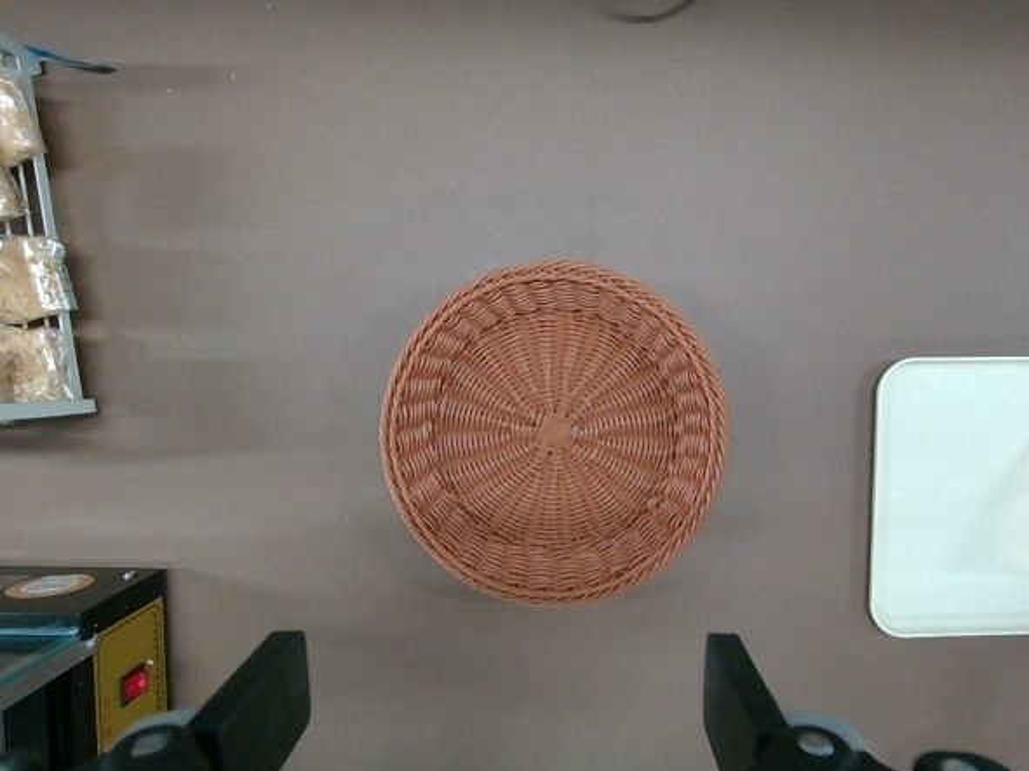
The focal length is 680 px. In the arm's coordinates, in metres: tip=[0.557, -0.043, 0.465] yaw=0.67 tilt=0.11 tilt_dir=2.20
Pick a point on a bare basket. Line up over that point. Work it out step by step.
Bare basket: at (554, 430)
Spot straight below the gripper: (544, 454)
Error right in the picture ≈ 0.010 m
Error up in the picture ≈ 0.022 m
Picture right, in the arm's axes = (cos(yaw), sin(yaw)) = (cos(0.67), sin(0.67)) = (0.784, 0.621)
Picture up, in the arm's axes = (-sin(yaw), cos(yaw)) = (-0.621, 0.784)
Move = error right × picture right + error up × picture up = 0.010 × (0.784, 0.621) + 0.022 × (-0.621, 0.784) = (-0.006, 0.023) m
Target = tip + move = (0.557, -0.043) + (-0.006, 0.023) = (0.551, -0.020) m
Length of the move = √((-0.006)² + 0.023²) = 0.024 m
Lined up to begin with (within 0.02 m)? 0.024 ≥ 0.02, so no
